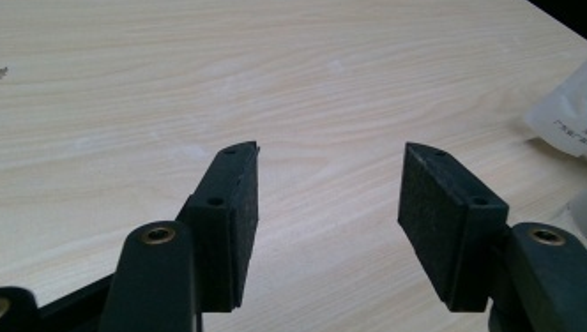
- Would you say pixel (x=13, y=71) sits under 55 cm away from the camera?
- Yes.
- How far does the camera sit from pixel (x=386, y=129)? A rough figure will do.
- Looks like 31 cm.
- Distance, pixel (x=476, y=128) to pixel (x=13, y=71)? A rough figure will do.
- Close to 37 cm.
